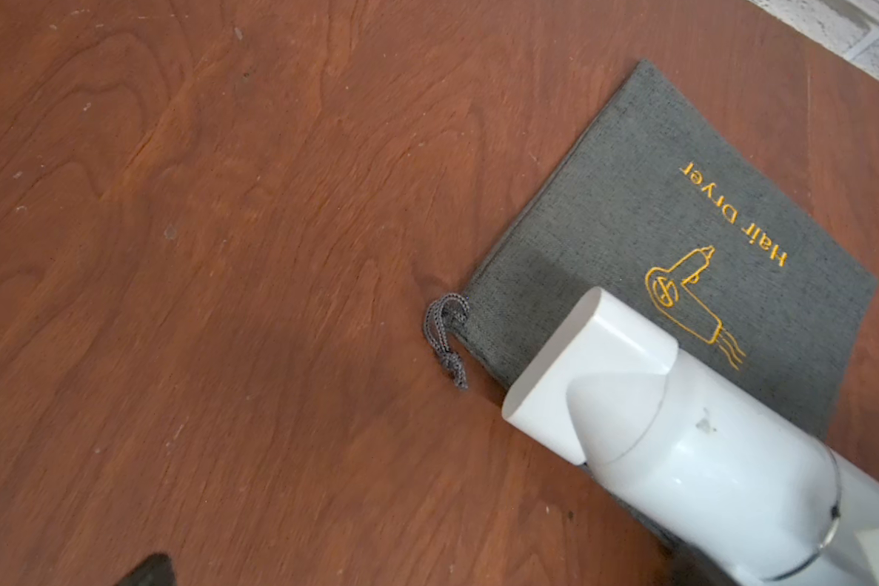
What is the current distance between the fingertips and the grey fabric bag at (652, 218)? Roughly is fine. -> Around 27cm
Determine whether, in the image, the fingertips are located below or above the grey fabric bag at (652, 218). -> Below
